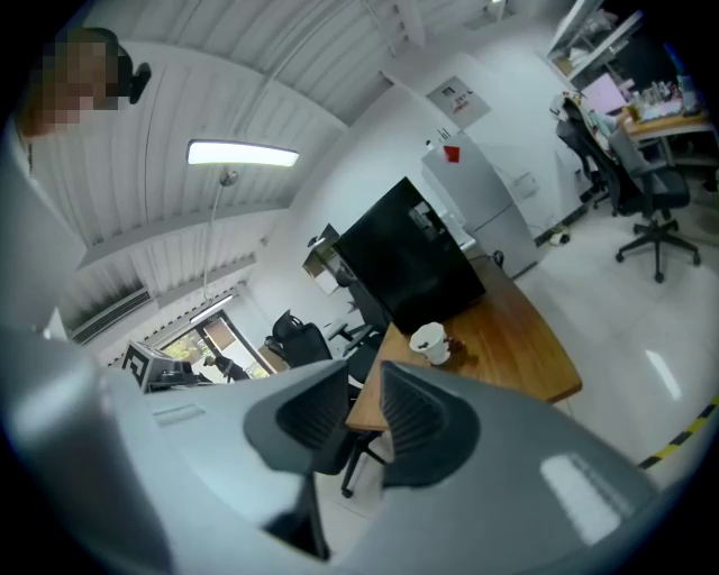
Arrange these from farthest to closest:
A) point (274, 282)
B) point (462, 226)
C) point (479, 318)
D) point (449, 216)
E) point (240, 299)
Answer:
point (240, 299) > point (274, 282) > point (462, 226) > point (449, 216) > point (479, 318)

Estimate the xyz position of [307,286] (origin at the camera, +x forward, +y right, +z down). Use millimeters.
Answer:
(3456, -1155, 67)

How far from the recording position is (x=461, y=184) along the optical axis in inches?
51.11

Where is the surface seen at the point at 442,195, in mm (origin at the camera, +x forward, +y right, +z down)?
(1626, 871, -959)

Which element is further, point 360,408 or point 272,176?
point 272,176

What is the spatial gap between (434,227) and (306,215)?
9.255ft

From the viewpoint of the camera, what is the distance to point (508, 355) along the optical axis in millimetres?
294

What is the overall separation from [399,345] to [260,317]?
5.162 metres

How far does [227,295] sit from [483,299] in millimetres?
5607

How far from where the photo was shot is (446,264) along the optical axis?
51.3 centimetres

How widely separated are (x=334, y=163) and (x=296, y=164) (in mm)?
588

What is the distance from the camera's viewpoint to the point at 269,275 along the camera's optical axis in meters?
3.894

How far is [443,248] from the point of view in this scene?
0.498 metres

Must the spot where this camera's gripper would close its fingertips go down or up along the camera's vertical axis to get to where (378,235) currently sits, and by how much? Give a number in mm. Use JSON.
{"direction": "up", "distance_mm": 217}

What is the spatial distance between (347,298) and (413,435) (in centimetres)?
304.4

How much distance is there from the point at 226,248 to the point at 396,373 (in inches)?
154.66

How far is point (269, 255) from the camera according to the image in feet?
11.955

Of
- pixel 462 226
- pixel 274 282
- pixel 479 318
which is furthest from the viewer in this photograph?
pixel 274 282

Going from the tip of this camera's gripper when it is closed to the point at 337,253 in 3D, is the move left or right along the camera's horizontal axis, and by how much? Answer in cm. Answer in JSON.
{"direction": "left", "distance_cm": 8.8}

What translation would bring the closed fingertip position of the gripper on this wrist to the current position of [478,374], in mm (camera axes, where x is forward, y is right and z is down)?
(211, 273, 156)

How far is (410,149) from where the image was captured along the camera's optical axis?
1699 millimetres

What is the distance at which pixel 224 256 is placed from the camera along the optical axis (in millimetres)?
2973

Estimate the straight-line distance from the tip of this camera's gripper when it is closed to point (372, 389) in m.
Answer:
0.528

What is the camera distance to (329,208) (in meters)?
2.543

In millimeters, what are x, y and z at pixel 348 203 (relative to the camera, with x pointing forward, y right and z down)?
(2371, -199, -1189)

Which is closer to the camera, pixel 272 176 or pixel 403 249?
pixel 403 249

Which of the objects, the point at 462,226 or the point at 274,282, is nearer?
the point at 462,226
